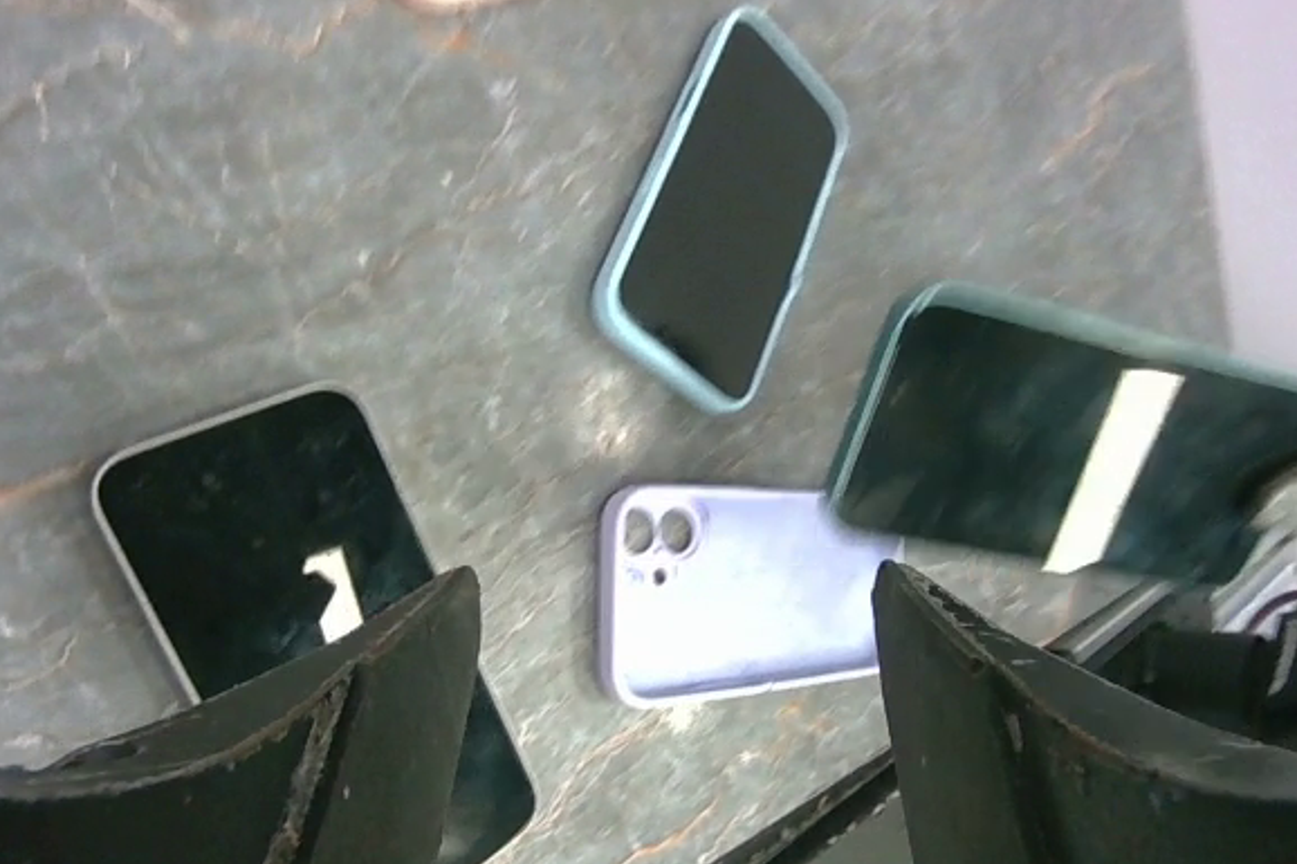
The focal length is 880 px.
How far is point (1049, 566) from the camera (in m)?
0.251
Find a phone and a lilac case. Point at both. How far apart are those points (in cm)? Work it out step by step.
Phone: at (701, 274), depth ≈ 32.1 cm
Lilac case: at (755, 609), depth ≈ 34.4 cm
Difference in the image plane ≈ 12.7 cm
Depth difference = 34.4 − 32.1 = 2.3 cm
Straight-line distance = √(difference in the image plane² + depth difference²) = √(12.7² + 2.3²) = 12.9 cm
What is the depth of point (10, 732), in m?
0.199
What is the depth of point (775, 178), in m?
0.349
